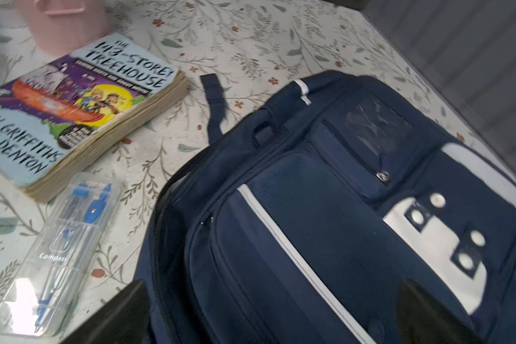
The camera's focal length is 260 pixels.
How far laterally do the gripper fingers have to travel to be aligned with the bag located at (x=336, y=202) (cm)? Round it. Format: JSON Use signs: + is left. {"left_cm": -7}
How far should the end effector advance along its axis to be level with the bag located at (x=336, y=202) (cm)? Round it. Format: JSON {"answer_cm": 15}
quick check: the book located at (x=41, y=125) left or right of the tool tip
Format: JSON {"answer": "left"}
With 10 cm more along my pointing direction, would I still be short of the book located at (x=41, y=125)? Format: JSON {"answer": true}
